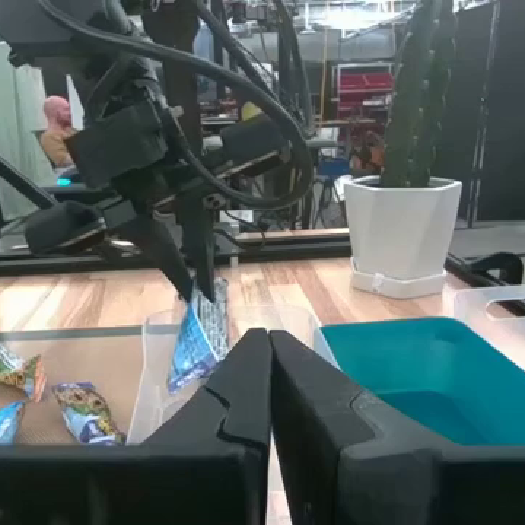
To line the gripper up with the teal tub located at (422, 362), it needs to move 16.3 cm right.
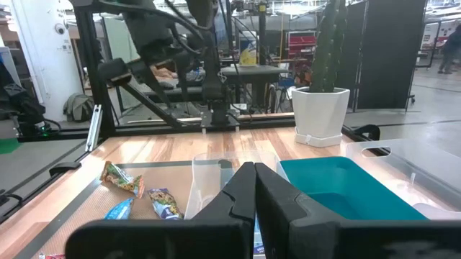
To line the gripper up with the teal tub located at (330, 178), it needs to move 16.3 cm right.
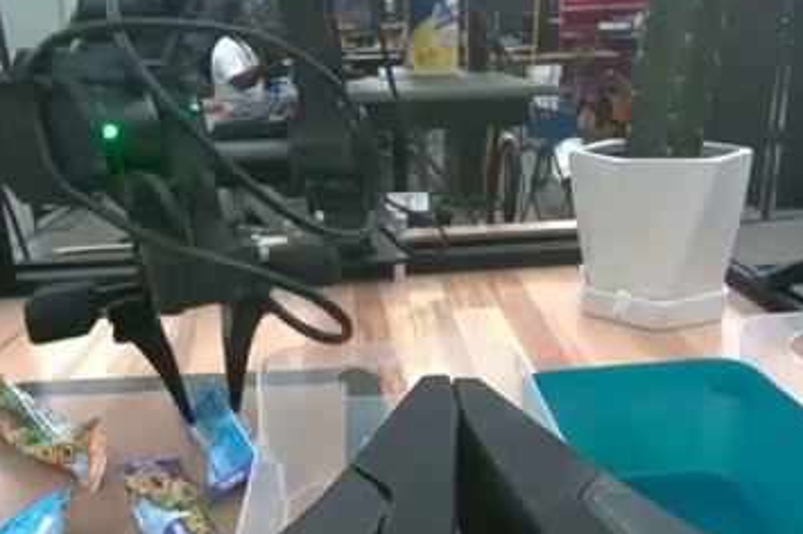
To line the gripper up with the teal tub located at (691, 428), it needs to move 16.3 cm right.
